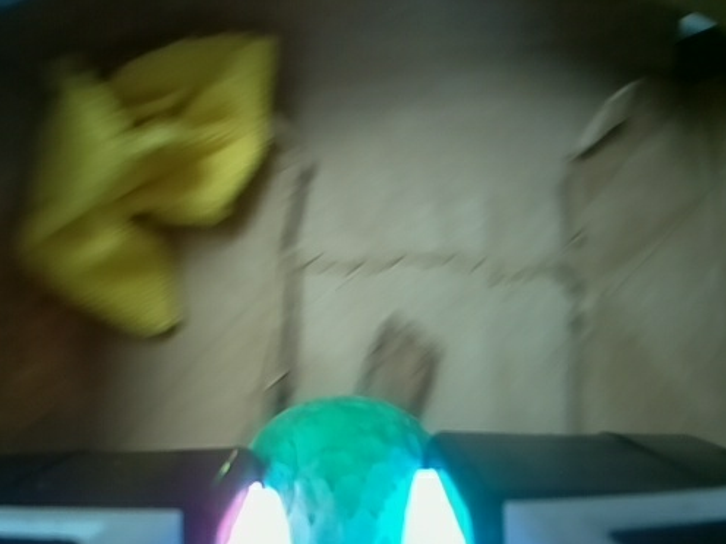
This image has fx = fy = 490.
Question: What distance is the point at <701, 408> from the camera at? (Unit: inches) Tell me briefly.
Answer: 6.3 in, roughly.

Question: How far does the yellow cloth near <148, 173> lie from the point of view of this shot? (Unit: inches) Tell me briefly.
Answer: 6.0 in from the camera.

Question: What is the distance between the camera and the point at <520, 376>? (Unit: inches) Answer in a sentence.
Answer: The camera is 6.7 in from the point at <520, 376>.

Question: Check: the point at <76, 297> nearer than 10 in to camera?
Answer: Yes.

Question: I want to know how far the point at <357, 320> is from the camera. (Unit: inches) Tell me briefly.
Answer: 7.0 in.

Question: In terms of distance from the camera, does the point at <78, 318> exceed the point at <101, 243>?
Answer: Yes.

